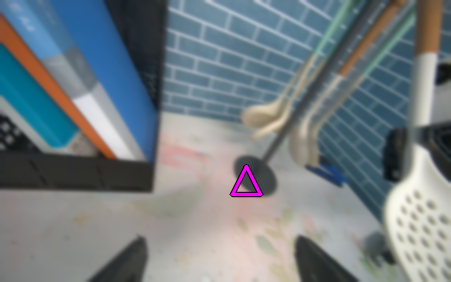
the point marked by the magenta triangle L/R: right
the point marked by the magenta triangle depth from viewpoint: 17.5 inches
